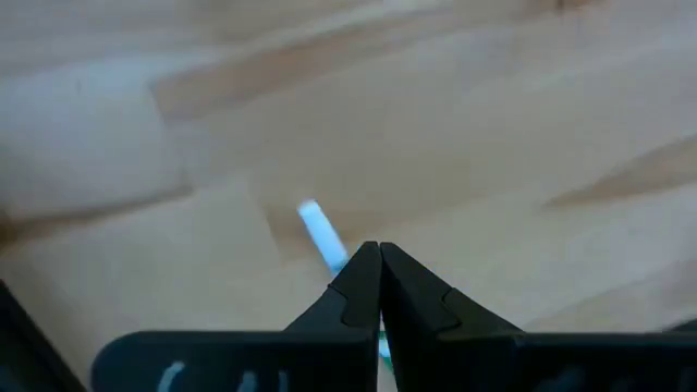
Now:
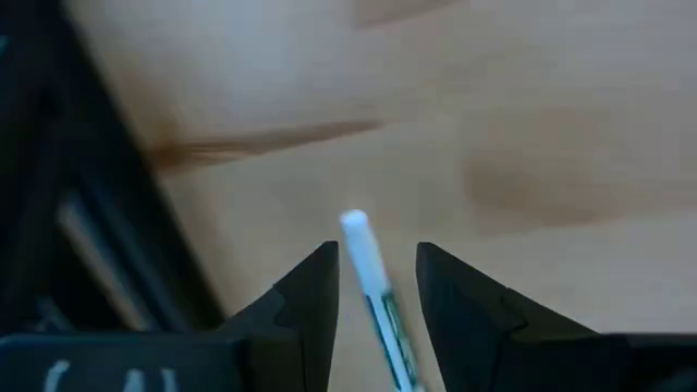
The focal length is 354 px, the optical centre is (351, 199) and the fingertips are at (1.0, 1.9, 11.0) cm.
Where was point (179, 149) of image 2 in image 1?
[12, 227]
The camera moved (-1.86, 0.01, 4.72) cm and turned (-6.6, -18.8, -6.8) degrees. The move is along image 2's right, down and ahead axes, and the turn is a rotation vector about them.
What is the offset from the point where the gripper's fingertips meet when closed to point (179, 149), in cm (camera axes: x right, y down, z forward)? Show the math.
In image 1: (12, 227)
Lens distortion: small
Corrected for the turn = (12, 227) rotated by (6.6, 18.8, 6.8) degrees = (187, 158)
Shift in y = 158 - 149 = 9 px, too small to triangulate
Depth by eye: about 12.7 cm
Right of the camera = (x - centre x) * depth / focal length = (179 - 351) * 12.7 / 354 = -6.2 cm
Down from the camera = (y - centre y) * depth / focal length = (149 - 199) * 12.7 / 354 = -1.8 cm
Offset = (right, down, depth) - fingertips = (-6.2, -1.8, 12.7) - (1.0, 1.9, 11.0) = (-7.2, -3.7, 1.7) cm
If I closed now, would that point be between the fingertips? no
